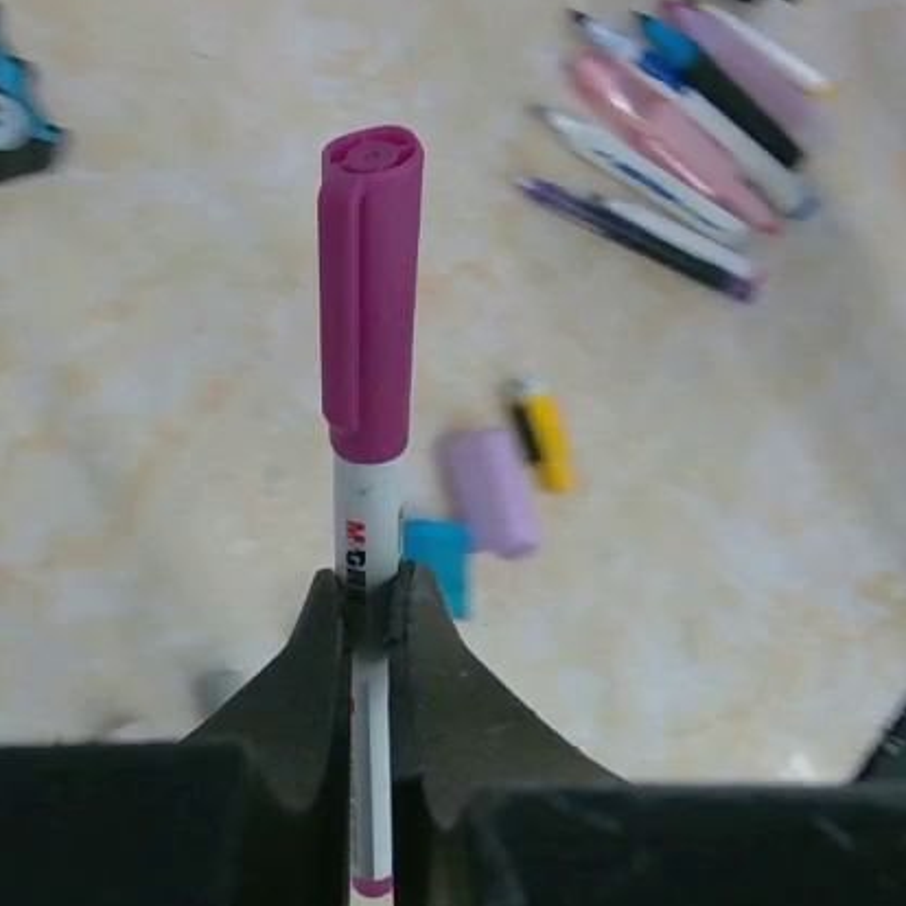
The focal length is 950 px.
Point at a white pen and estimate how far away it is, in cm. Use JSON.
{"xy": [587, 138], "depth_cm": 37.7}
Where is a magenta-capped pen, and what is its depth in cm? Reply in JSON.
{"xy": [375, 158], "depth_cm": 10.8}
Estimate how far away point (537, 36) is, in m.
0.389
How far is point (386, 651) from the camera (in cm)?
10.6
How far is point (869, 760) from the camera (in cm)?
38.4
